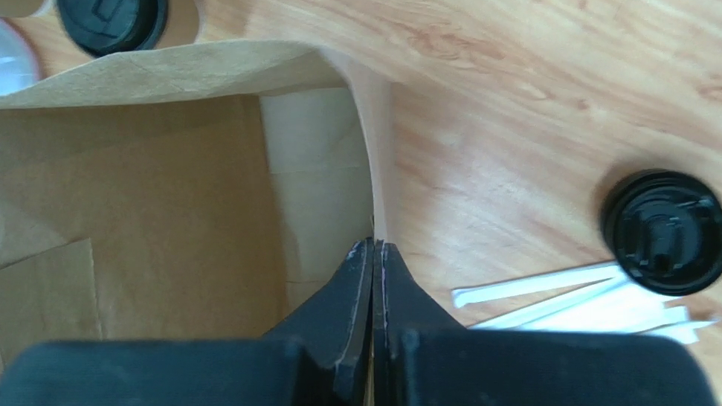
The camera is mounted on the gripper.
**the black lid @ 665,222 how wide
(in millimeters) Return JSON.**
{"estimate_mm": 87}

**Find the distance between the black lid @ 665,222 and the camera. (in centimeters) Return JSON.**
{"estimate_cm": 38.1}

